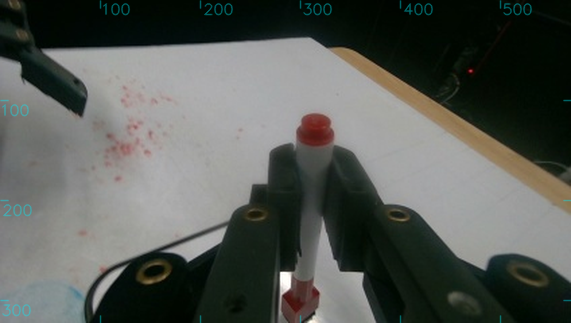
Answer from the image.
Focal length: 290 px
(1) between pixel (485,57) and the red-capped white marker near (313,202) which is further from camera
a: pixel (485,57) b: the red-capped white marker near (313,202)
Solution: a
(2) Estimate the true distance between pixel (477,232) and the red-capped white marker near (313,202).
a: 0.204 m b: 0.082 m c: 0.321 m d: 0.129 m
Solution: a
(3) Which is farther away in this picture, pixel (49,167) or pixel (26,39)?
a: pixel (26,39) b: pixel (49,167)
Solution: b
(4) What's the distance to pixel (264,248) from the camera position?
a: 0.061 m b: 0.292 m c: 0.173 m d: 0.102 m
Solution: a
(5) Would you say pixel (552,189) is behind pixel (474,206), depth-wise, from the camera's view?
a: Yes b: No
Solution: a
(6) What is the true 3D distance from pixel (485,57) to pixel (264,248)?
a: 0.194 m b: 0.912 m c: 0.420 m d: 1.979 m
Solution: d
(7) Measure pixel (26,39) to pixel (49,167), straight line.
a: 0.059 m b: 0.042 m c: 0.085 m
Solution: c
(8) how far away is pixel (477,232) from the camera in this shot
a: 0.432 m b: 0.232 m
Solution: b
